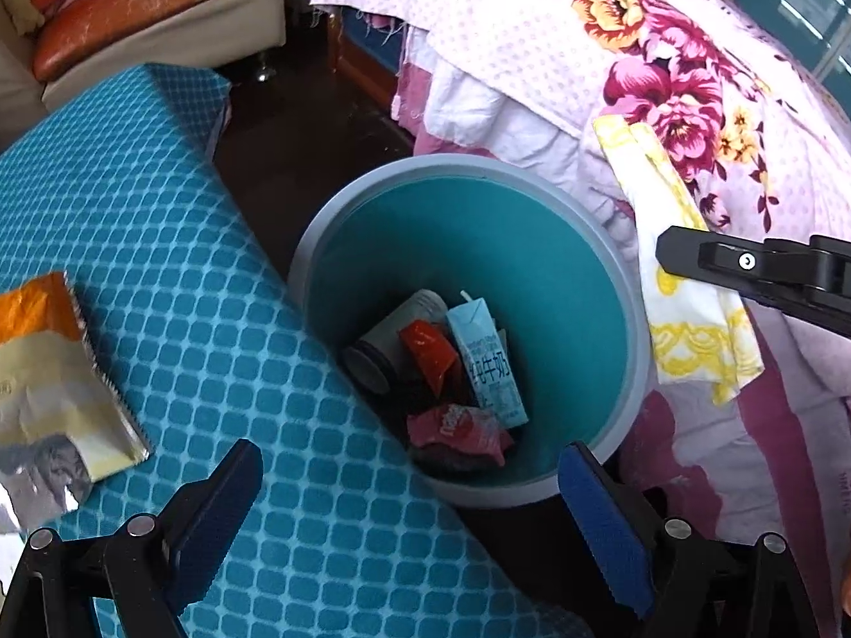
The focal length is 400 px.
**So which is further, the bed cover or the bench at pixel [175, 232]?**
I'd go with the bed cover.

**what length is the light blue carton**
It comes to about 12.0 cm.

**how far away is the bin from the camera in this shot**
24.4 cm.

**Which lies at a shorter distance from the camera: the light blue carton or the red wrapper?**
Pretty sure it's the red wrapper.

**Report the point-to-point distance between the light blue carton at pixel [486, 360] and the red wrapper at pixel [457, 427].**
It's about 8.4 cm.

